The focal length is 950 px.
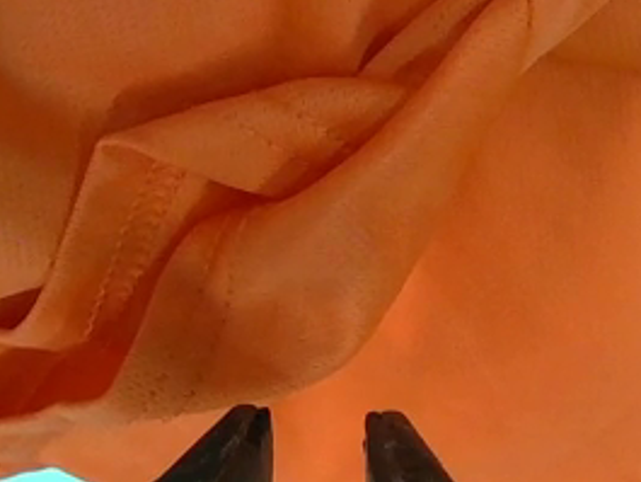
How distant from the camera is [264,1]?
16.6cm

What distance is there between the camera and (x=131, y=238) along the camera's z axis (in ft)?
0.59

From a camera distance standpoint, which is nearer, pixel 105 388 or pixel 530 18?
pixel 530 18

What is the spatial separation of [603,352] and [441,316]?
39 millimetres

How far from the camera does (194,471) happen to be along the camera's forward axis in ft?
0.36

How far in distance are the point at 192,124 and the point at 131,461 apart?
3.66 inches

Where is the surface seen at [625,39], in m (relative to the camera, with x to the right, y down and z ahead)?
(0.055, -0.036, 0.172)

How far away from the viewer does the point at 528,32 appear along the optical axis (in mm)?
158

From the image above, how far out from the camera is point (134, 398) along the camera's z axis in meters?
0.18

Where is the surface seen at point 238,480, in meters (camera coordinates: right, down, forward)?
(-0.011, 0.032, 0.126)

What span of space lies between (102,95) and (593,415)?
14.0 centimetres

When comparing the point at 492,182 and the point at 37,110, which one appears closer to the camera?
the point at 37,110

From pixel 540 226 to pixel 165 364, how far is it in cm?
8.2

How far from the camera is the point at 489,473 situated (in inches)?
9.63

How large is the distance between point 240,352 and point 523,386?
80 mm

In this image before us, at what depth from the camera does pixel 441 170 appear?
16.7 cm

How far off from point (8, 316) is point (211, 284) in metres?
0.04

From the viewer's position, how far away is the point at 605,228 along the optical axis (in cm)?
19.8

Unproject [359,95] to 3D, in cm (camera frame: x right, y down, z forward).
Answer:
(0.7, -2.5, 16.5)

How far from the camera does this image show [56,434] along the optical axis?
0.20 metres
